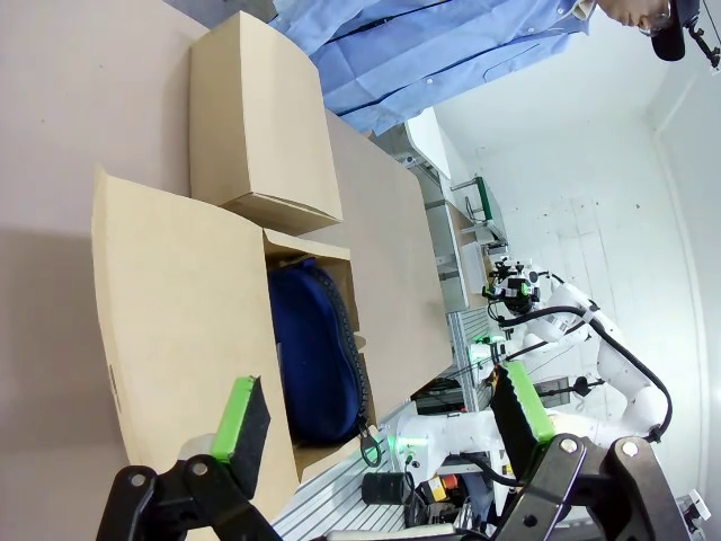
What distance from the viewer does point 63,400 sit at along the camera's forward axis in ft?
0.792

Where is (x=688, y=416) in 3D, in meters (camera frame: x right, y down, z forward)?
(2.781, 1.184, 2.502)

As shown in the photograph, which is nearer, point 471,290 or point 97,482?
point 97,482

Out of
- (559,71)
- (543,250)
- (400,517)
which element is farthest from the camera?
(543,250)

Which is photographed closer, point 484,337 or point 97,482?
point 97,482

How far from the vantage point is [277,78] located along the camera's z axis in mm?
437

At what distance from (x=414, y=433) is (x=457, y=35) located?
0.938 meters

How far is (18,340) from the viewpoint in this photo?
0.217m

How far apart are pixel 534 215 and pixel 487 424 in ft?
9.203

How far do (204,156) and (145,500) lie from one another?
0.383 meters

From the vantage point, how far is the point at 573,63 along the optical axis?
2.387m

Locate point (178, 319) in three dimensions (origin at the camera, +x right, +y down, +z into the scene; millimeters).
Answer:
(-115, 27, 241)

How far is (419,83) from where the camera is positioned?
0.765 meters

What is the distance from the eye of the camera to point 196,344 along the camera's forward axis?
0.254m

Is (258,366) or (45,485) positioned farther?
(258,366)

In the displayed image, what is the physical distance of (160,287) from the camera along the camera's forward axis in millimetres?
230

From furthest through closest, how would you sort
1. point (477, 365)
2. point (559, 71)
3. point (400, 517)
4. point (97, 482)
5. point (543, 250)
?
point (543, 250) → point (559, 71) → point (477, 365) → point (400, 517) → point (97, 482)

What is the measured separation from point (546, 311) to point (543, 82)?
7.825 ft

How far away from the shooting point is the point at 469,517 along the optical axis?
1127 millimetres

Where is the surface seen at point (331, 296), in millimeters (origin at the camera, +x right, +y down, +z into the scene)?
(-32, 23, 462)

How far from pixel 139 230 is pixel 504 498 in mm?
2165

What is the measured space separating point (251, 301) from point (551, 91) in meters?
3.209

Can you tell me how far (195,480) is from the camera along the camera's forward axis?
0.279 ft
